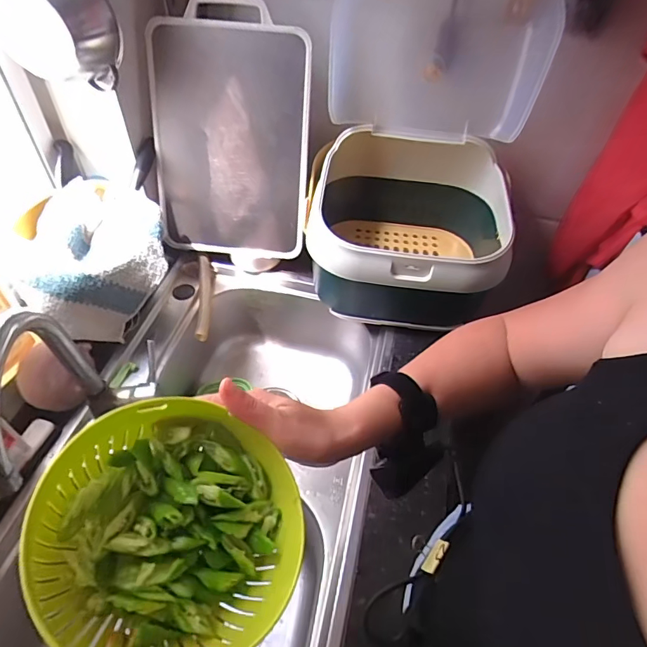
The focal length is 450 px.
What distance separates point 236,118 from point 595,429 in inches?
25.38

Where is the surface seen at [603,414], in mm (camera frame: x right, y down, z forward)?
(220, 71, 352)

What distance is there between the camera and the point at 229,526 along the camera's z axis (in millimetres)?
299

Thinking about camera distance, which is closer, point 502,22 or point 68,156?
point 502,22

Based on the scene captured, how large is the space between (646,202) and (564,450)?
1.521ft

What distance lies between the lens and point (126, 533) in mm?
281

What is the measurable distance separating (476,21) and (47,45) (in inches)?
22.23

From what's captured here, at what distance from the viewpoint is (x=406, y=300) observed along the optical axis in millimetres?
671

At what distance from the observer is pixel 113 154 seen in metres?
0.739

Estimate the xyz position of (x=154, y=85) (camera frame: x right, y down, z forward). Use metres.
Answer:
(-0.256, -0.360, 0.678)

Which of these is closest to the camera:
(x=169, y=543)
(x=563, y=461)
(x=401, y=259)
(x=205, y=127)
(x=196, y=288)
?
(x=169, y=543)

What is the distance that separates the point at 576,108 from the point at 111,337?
31.95 inches

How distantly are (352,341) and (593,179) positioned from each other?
1.570 feet

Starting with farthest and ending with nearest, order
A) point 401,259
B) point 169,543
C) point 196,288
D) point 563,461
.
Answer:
point 196,288
point 401,259
point 563,461
point 169,543

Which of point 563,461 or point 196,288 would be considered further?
point 196,288

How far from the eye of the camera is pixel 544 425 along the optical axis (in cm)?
37.3

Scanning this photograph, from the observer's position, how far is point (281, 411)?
326 mm

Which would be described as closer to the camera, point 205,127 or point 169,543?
point 169,543

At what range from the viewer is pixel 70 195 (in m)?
0.694

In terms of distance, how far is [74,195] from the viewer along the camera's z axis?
69.7 centimetres

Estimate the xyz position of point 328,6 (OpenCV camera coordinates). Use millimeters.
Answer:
(7, -493, 696)

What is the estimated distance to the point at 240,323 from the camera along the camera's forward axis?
2.903 ft

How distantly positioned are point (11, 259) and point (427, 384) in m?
0.644
